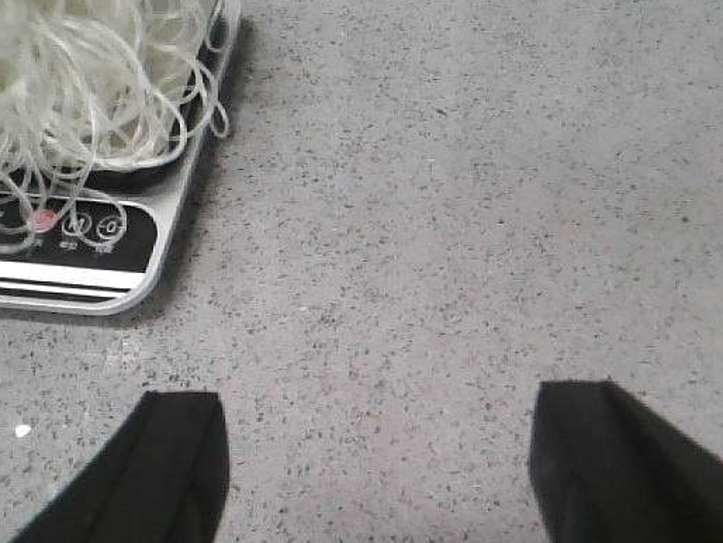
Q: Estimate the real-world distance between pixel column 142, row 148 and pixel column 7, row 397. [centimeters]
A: 11.1
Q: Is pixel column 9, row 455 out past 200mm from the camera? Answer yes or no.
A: Yes.
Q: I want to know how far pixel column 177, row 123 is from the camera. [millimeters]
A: 304
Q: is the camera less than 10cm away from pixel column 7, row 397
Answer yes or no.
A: No.
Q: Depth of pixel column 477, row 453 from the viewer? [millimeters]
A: 259
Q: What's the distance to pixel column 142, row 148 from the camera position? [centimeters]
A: 29.2
